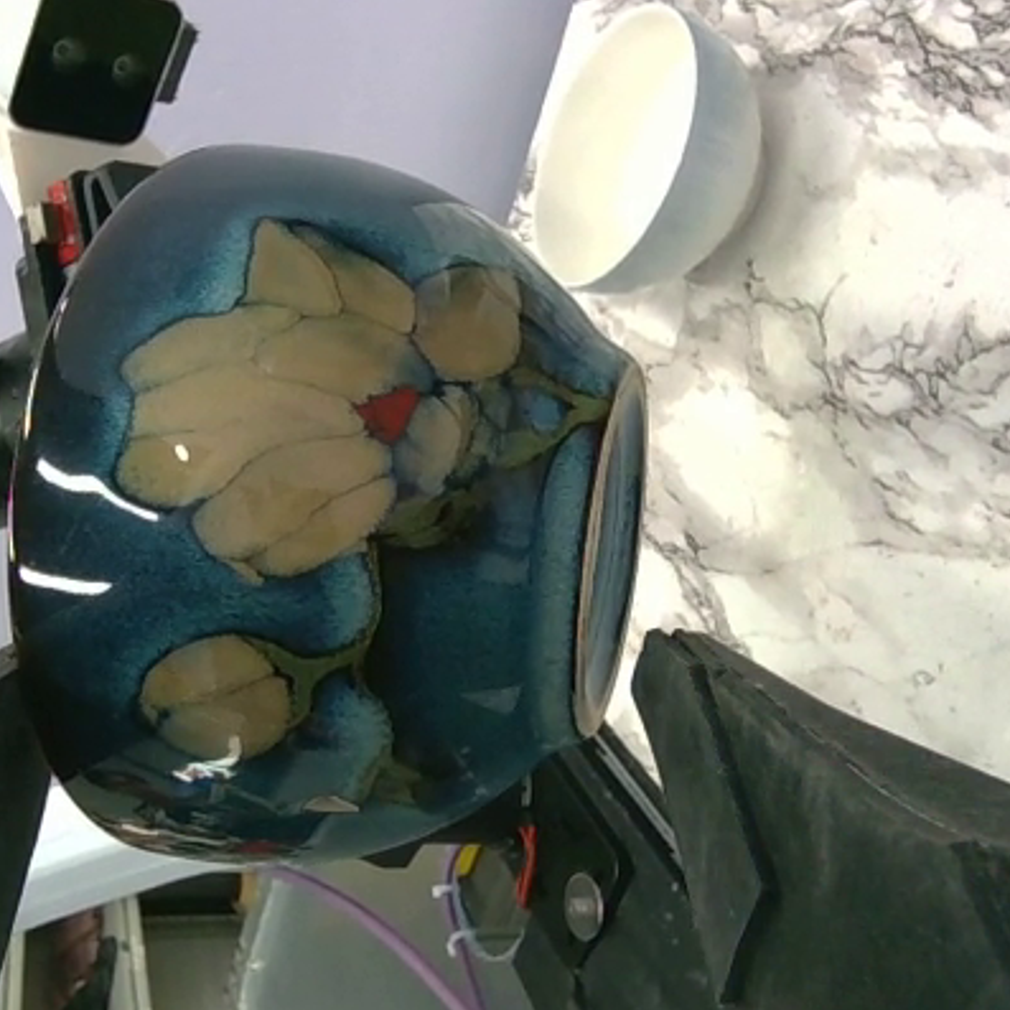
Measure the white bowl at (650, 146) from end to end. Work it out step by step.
Real size ≈ 11.4 cm
Edge pixels: (646, 6), (646, 283)
Apparent size = 283 − 6 = 277 px
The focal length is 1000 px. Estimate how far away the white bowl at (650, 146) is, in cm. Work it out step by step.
Depth = focal length × real size / apparent size = 1000 × 11.4 / 277 = 41.2 cm
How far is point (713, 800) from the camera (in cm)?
12.2
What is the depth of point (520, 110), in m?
0.67
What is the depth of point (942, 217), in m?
0.34
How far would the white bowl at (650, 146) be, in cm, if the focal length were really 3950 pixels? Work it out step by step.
Depth = focal length × real size / apparent size = 3950 × 11.4 / 277 = 162.6 cm
